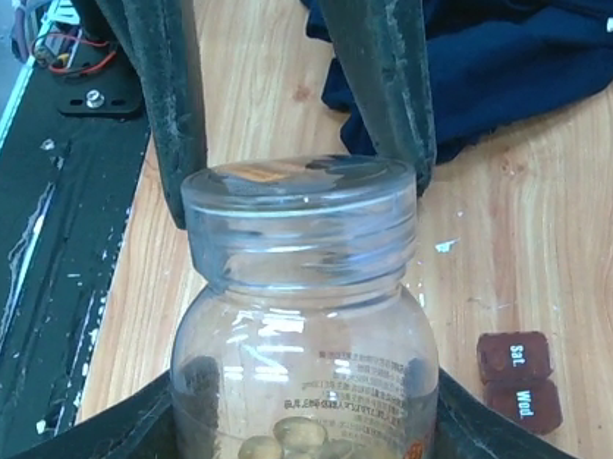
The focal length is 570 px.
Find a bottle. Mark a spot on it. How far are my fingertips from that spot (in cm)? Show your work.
Where the fingertips would meet: at (311, 371), depth ≈ 14.9 cm
Bottle: at (305, 357), depth ≈ 8.7 cm
Ahead = object depth − fingertip depth = 8.7 − 14.9 = -6.2 cm
Right of the fingertips ≈ 0.2 cm
Down from the fingertips ≈ -1.0 cm
Total distance = √(ahead² + right² + down²) = √((-6.2)² + 0.2² + (-1.0)²) = 6.3 cm
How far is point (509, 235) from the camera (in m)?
0.38
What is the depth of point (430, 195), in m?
0.40
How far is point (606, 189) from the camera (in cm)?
39.3
